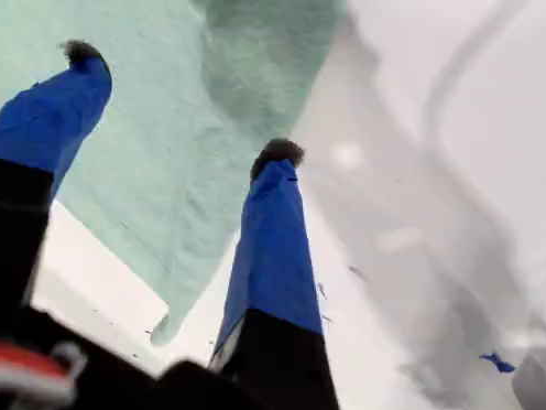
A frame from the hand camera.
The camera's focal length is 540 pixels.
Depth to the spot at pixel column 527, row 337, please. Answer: about 213 mm
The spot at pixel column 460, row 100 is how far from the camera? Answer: about 181 mm
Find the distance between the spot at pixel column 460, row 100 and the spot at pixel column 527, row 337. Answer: about 98 mm
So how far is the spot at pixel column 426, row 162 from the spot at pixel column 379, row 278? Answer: about 55 mm
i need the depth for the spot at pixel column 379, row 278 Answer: about 224 mm
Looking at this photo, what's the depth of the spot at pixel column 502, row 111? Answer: about 178 mm
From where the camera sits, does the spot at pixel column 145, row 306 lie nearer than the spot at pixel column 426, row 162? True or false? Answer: false
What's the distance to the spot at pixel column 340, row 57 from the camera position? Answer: about 187 mm
